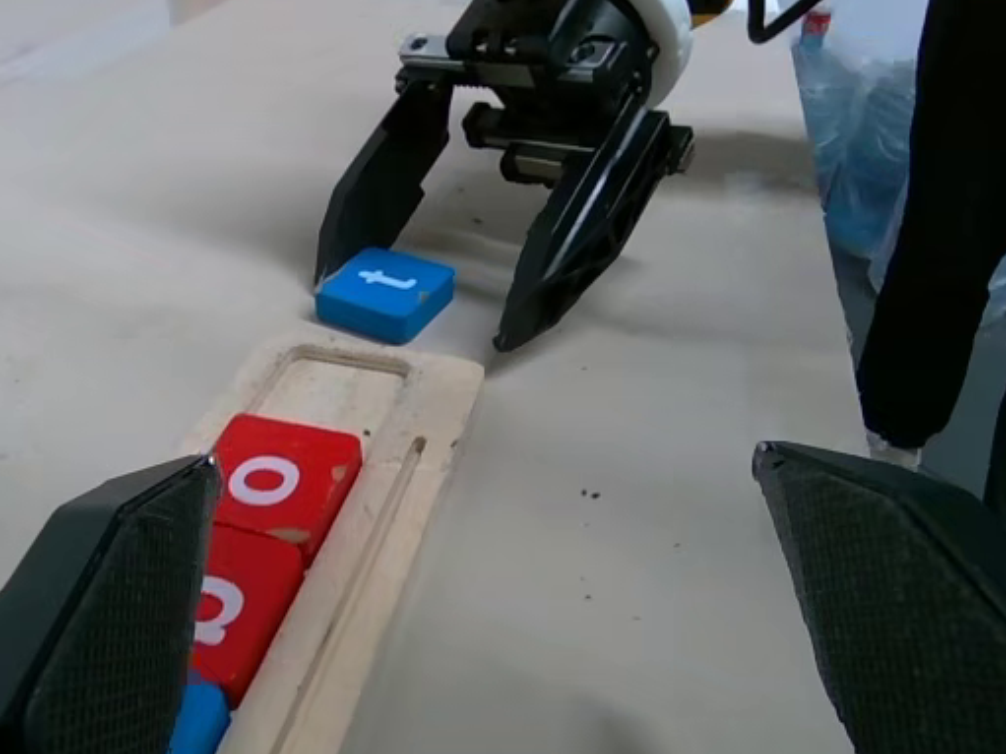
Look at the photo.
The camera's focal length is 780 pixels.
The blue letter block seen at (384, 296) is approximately 33 mm in width.
